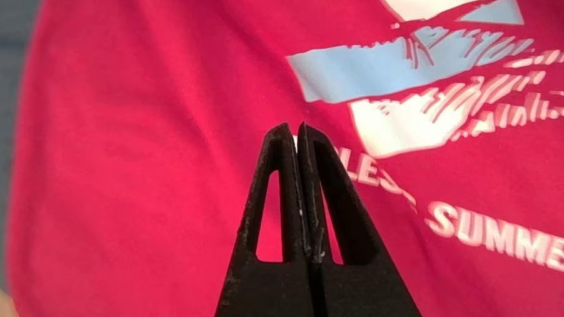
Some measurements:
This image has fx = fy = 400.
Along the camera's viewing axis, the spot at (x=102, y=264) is 253 mm out.
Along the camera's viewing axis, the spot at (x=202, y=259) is 237 mm out.
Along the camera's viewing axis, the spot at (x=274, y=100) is 208 mm out.
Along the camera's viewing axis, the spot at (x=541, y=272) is 187 mm out.
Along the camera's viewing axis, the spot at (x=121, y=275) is 250 mm out.
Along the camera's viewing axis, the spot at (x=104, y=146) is 238 mm out.
